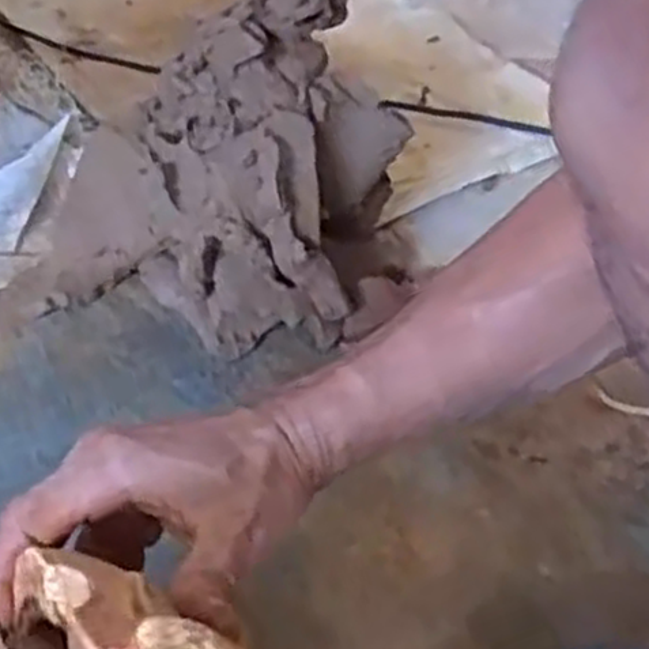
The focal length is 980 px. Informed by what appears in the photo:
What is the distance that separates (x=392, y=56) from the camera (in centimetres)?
102.3

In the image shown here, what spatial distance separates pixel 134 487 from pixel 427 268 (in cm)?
43.3

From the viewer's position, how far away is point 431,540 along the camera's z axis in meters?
0.597

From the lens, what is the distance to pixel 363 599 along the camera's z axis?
1.845 feet

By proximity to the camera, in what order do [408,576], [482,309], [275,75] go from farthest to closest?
1. [275,75]
2. [408,576]
3. [482,309]

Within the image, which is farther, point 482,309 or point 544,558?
point 544,558

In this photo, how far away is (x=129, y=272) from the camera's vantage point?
698mm

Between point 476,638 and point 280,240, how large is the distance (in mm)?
250

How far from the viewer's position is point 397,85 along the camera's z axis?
3.198 ft

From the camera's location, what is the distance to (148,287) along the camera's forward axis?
2.307 feet

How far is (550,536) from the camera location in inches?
24.39

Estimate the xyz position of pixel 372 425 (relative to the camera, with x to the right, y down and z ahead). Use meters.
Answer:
(0.019, 0.042, 0.441)

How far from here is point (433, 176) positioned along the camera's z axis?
87.0 cm

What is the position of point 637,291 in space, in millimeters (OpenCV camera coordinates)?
(84, -10, 285)

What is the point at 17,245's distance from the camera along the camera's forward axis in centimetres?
69.9

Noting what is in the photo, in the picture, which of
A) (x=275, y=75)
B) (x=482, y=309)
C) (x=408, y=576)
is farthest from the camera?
(x=275, y=75)

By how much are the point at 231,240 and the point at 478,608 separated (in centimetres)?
25.2

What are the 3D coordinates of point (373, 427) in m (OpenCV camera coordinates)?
(0.019, 0.043, 0.442)

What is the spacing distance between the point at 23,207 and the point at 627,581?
1.527 ft

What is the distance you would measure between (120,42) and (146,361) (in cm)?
43.6

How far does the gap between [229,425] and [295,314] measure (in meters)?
0.244

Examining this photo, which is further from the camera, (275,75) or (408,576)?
(275,75)
